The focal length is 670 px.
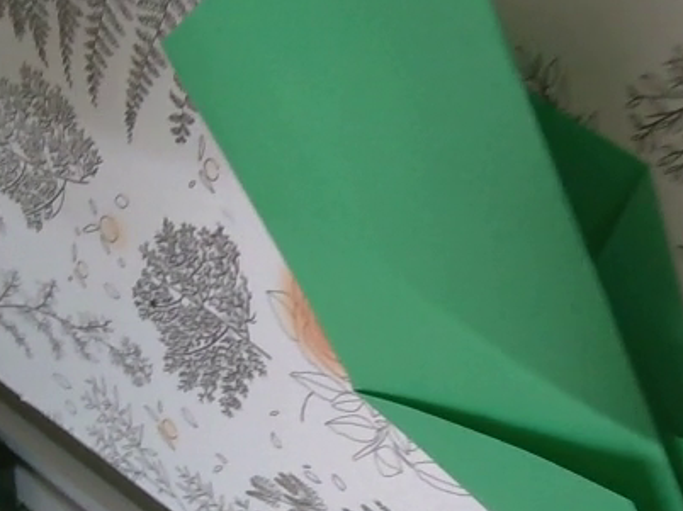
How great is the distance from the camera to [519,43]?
130 mm

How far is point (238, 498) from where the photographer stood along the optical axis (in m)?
0.23

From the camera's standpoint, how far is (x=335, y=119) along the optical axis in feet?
0.39

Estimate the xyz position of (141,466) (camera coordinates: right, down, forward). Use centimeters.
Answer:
(-7.6, 8.1, 25.9)

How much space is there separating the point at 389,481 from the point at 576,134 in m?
0.11

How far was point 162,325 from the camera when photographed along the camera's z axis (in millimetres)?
227

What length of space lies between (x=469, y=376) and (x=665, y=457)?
0.04 m

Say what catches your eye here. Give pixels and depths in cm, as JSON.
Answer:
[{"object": "rail", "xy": [63, 486], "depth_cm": 30.6}, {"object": "paper", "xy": [420, 199], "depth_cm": 11.5}]

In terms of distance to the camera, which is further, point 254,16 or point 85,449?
point 85,449

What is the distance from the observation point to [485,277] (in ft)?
0.37

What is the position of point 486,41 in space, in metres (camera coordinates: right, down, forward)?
(0.021, -0.030, 0.094)

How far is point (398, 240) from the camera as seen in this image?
4.87 inches

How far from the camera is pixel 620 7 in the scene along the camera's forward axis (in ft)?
0.38

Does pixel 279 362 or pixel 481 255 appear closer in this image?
pixel 481 255

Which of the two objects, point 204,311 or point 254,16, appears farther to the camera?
point 204,311

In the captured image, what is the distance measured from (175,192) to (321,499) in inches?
4.01

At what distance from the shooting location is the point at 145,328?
0.23m

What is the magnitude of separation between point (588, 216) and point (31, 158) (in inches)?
7.96
